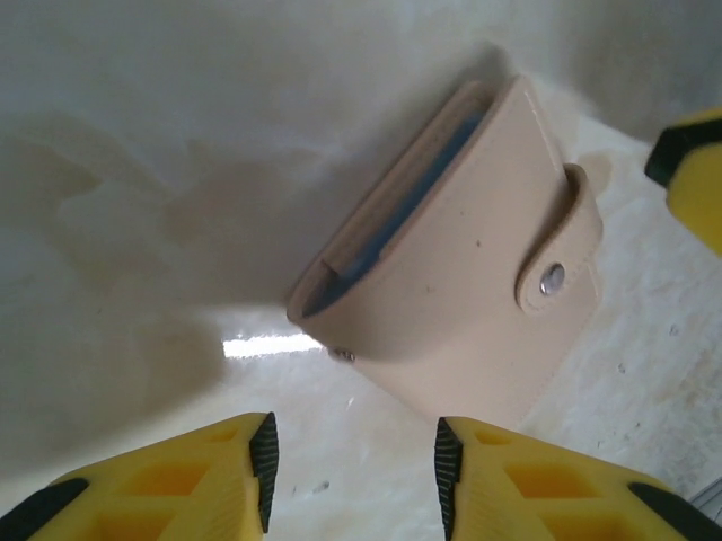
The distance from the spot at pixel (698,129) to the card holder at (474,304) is 0.08 m.
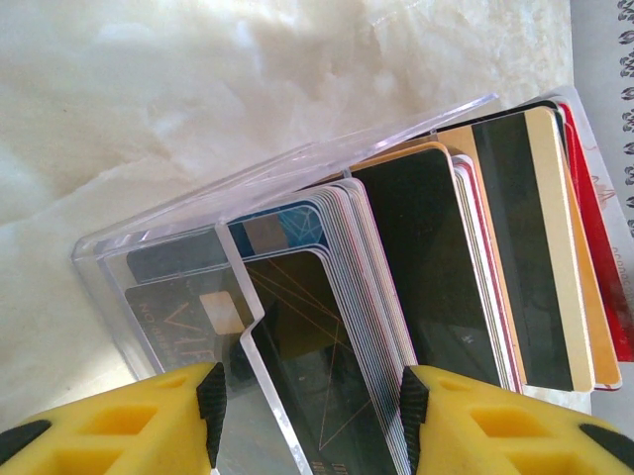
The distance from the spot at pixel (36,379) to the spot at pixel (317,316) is 0.07 m.
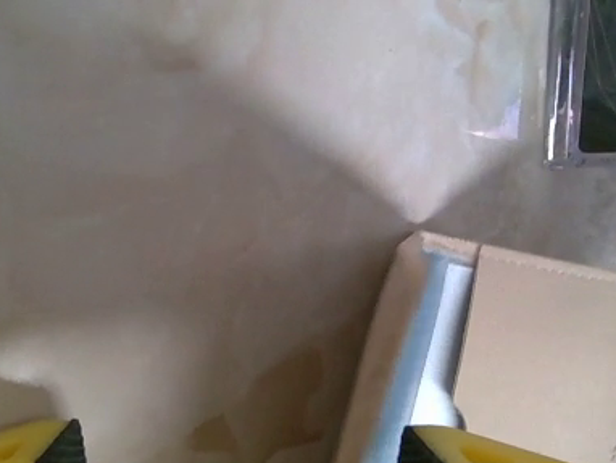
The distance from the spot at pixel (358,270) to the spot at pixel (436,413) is 0.05 m.
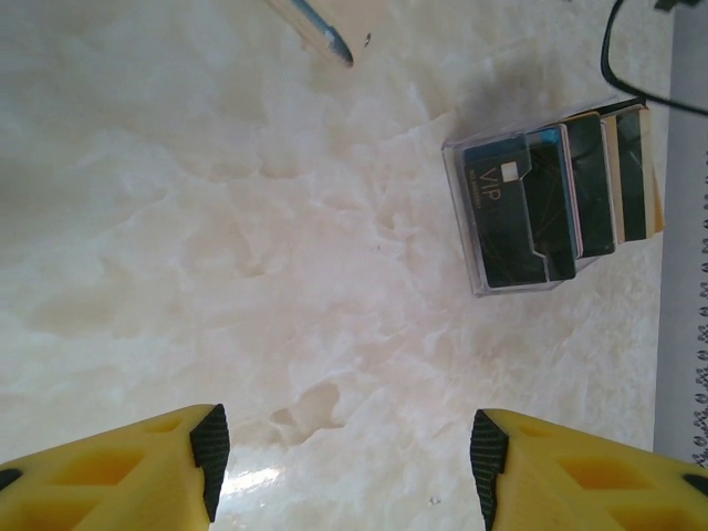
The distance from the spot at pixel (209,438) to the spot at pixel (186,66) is 0.15 m.
